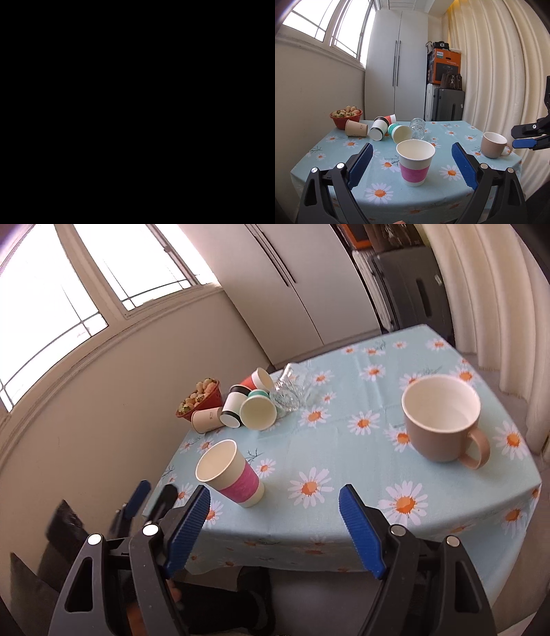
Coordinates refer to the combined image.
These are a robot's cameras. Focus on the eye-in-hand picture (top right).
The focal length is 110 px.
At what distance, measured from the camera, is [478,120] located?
3.518 feet

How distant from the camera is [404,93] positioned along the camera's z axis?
66.30 inches

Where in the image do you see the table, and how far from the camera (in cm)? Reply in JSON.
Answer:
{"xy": [447, 196], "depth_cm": 16.6}

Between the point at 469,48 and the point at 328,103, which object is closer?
the point at 328,103

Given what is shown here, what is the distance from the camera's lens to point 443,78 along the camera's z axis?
4.363 feet

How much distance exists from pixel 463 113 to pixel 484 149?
112.8 centimetres

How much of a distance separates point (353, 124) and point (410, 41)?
1.674 m

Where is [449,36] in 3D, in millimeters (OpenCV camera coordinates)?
(710, -1517, 1550)

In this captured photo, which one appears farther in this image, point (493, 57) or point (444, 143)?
point (493, 57)

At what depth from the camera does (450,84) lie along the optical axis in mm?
1275

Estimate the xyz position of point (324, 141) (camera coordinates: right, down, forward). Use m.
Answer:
(-0.357, 0.105, 0.311)

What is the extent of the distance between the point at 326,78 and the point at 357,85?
0.748m

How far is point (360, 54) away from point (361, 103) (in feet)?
2.560

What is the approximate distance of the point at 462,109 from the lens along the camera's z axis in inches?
52.25

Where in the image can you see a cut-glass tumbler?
[417, 128]

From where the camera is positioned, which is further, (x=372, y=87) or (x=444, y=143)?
(x=372, y=87)

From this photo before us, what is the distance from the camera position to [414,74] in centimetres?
162.3

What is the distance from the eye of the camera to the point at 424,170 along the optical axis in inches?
7.15

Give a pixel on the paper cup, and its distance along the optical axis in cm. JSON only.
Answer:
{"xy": [415, 162], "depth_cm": 16.7}

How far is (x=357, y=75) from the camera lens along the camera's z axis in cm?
125.0
